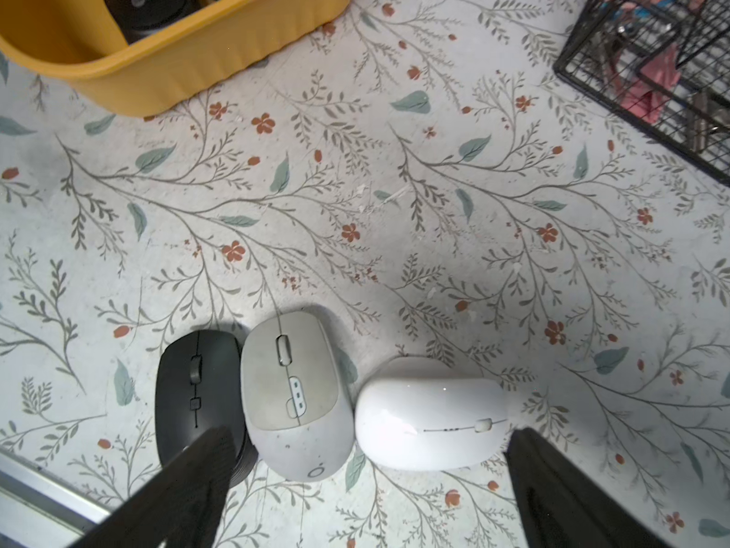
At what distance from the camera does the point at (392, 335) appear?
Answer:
About 0.238 meters.
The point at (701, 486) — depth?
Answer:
About 0.244 meters.
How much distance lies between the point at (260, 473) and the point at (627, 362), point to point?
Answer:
About 0.302 meters.
